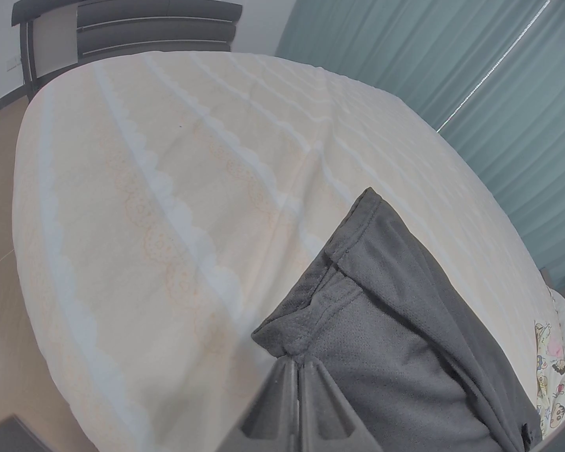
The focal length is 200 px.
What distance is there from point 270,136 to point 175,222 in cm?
14.1

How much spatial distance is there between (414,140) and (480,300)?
0.442m

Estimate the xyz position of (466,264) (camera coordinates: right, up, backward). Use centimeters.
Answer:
(26.4, -4.8, -22.2)

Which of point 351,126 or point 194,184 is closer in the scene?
point 194,184

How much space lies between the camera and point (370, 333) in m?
0.123

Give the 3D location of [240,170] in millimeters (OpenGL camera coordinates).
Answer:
(-34, 45, -164)

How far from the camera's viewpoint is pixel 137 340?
0.074 metres

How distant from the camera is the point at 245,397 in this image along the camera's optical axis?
74 mm

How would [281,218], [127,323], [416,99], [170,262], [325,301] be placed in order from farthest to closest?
[416,99] → [281,218] → [325,301] → [170,262] → [127,323]

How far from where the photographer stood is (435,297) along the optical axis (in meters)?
0.160

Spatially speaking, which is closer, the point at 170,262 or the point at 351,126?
the point at 170,262

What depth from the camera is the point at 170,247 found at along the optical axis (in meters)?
0.108

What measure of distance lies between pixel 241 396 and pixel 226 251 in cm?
7.9

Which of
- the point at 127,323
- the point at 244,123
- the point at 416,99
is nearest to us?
the point at 127,323

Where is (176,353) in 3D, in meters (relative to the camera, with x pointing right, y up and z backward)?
(-0.050, -0.057, -0.077)

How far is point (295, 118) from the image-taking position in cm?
26.2

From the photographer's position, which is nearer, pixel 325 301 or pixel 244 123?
pixel 325 301

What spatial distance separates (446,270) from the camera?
19.6cm

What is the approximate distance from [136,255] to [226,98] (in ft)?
0.733

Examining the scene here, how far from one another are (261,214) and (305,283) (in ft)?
0.183

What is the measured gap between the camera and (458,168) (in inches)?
22.59

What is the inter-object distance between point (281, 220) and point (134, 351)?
11.6 cm

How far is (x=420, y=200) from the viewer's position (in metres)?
0.263
